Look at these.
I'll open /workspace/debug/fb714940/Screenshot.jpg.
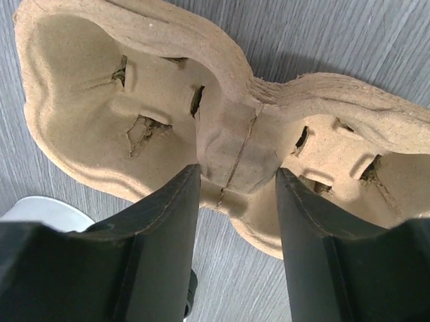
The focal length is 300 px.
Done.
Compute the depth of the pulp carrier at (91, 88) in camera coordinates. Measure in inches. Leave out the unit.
5.8
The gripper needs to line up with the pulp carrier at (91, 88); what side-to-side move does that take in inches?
left by 2.9
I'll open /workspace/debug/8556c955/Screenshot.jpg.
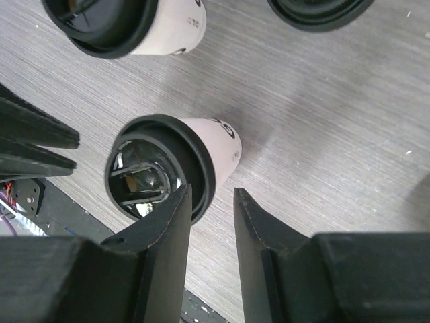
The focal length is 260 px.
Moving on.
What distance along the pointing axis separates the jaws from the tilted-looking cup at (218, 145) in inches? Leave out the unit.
2.4
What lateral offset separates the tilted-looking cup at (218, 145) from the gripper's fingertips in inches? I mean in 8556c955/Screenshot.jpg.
right by 0.2
